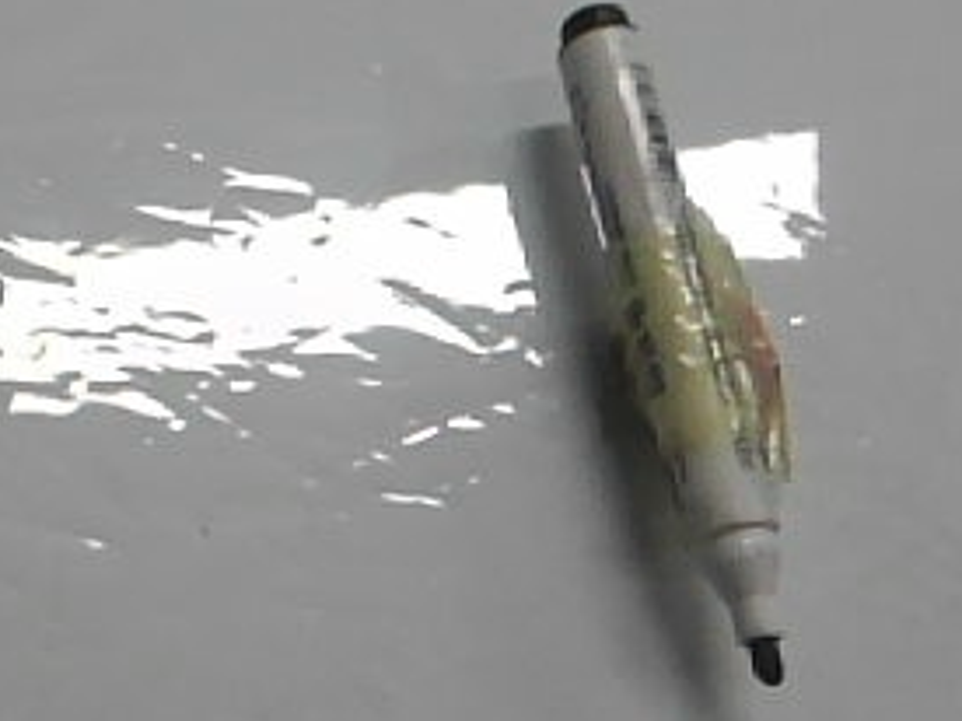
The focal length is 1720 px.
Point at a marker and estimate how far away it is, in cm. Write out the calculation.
Pixel: (687, 327)
Opposite edges: (623, 368), (756, 315)
Apparent span = sqrt((756 - 623)^2 + (368 - 315)^2) = 143 px
Real span: about 2.5 cm
Distance = focal length * real span / apparent span = 1720 * 2.5 / 143 = 30.1 cm
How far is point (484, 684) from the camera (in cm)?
27.4
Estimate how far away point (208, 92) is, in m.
0.311
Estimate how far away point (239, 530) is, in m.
0.280
